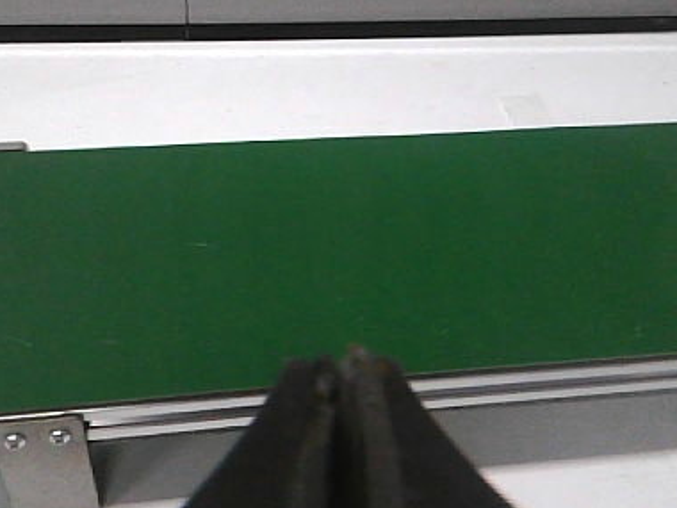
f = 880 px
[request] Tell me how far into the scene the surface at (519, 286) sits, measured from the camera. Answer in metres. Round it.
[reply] The surface at (519, 286) has a depth from the camera of 0.39 metres.
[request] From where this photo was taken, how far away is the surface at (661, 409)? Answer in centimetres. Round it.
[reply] From the lens, the surface at (661, 409) is about 43 centimetres away.
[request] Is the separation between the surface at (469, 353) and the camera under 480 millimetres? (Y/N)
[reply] Y.
